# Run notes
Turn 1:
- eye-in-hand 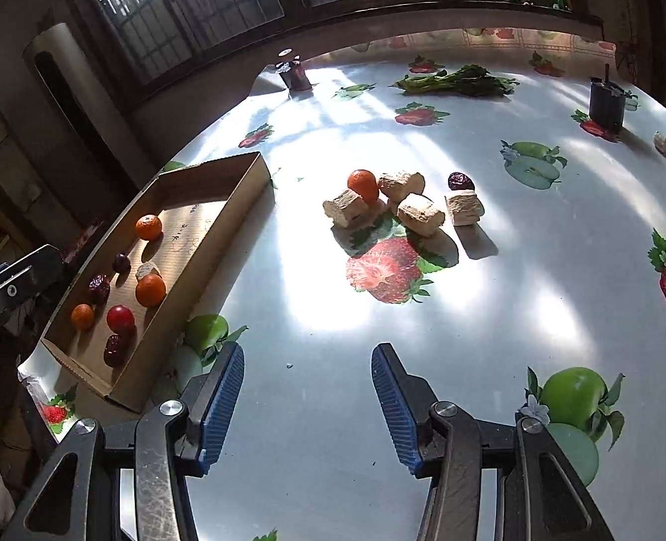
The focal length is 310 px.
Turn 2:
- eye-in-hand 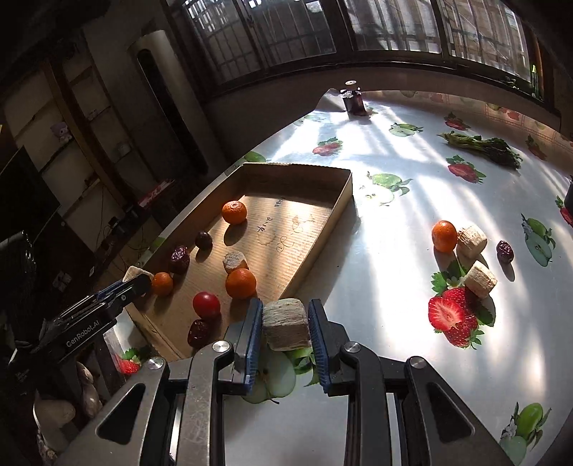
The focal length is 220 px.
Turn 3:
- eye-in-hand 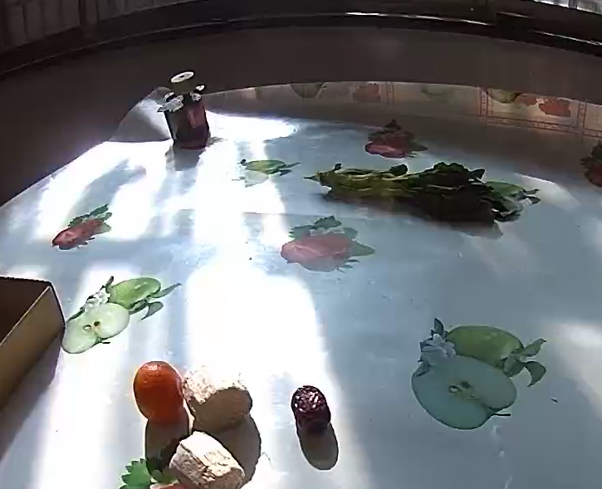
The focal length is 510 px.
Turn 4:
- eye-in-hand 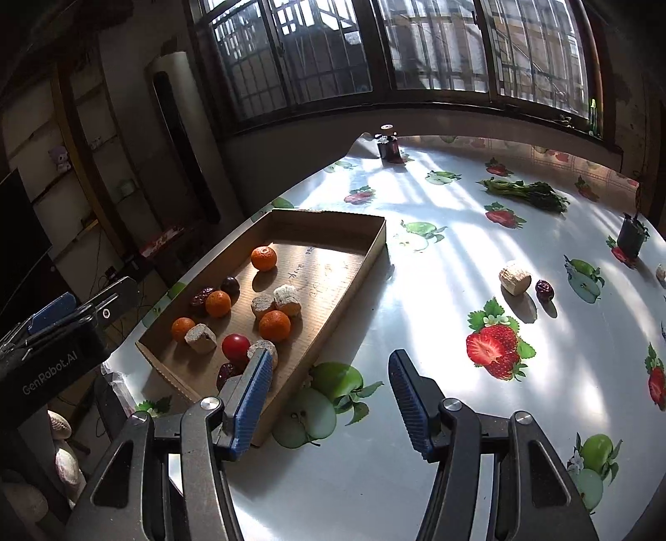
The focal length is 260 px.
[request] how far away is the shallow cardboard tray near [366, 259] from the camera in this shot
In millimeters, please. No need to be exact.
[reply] Roughly 278 millimeters
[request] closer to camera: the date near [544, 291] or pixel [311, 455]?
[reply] Pixel [311, 455]
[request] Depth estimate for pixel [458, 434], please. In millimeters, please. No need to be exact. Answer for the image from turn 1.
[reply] Roughly 67 millimeters
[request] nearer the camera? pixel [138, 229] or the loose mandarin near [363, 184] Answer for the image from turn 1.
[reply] The loose mandarin near [363, 184]
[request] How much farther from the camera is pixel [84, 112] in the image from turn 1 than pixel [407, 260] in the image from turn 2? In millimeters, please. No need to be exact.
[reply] 966 millimeters
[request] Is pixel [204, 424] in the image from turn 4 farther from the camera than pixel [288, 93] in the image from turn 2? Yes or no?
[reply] No
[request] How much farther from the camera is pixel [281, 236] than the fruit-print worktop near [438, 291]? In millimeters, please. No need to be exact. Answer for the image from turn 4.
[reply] Roughly 146 millimeters
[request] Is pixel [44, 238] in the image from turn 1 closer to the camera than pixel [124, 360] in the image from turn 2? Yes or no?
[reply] No
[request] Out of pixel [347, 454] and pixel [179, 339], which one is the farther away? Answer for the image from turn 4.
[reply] Pixel [179, 339]
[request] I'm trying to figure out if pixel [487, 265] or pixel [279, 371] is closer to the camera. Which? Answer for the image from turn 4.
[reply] Pixel [279, 371]
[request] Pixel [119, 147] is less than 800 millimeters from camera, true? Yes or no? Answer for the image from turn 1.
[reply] No
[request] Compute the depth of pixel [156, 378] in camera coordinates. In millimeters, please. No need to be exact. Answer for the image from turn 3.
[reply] Roughly 261 millimeters
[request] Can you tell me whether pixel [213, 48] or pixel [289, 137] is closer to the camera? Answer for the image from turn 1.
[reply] Pixel [289, 137]
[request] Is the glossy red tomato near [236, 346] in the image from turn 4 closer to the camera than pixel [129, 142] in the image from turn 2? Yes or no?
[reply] Yes
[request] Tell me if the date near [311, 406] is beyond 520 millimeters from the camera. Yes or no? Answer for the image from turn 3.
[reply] No
